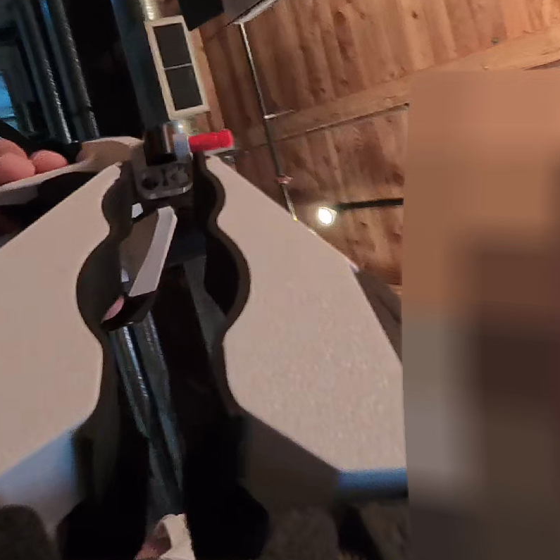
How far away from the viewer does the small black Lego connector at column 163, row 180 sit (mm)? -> Roughly 140 mm.
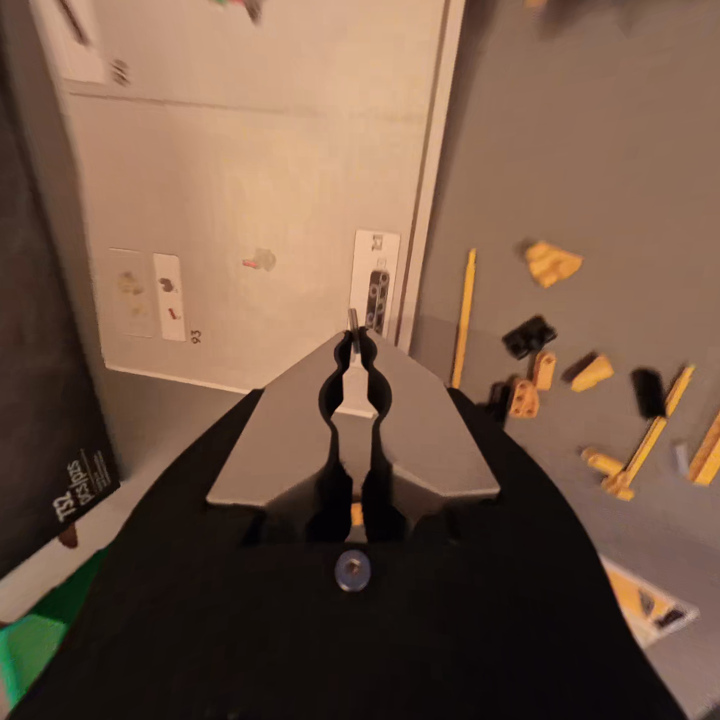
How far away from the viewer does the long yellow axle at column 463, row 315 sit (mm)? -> Roughly 171 mm.
